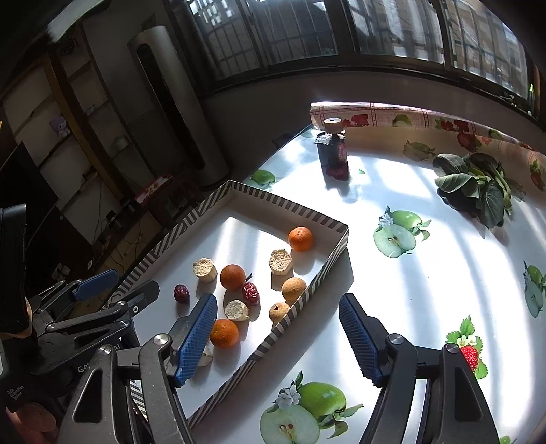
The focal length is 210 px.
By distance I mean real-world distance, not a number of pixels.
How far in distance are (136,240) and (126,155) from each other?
0.743 meters

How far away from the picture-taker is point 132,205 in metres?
1.410

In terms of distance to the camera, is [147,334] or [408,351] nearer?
[408,351]

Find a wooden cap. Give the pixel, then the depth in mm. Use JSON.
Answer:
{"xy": [332, 126], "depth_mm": 324}

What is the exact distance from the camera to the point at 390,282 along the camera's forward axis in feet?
0.700

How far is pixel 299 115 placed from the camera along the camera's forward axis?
1.278 metres

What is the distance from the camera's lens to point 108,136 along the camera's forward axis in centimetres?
115.1

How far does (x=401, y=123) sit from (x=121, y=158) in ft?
6.256

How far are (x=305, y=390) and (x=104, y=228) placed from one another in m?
1.974

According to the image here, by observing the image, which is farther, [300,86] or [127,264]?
[127,264]

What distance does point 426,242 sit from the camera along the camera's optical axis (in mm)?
227

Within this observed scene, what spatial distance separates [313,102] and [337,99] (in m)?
0.168

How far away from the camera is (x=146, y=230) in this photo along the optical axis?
1452mm

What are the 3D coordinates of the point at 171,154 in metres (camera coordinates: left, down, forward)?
(0.927, -0.791, 1.608)

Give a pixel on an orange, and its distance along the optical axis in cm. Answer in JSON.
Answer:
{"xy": [224, 333], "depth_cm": 19.9}

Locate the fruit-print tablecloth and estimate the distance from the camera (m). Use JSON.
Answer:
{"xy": [427, 290], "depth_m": 0.191}

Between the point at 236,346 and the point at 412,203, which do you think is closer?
the point at 236,346

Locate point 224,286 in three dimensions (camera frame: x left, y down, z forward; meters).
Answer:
(0.060, 0.052, 0.245)

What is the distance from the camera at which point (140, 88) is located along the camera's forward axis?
1.118 metres

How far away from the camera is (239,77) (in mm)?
1313
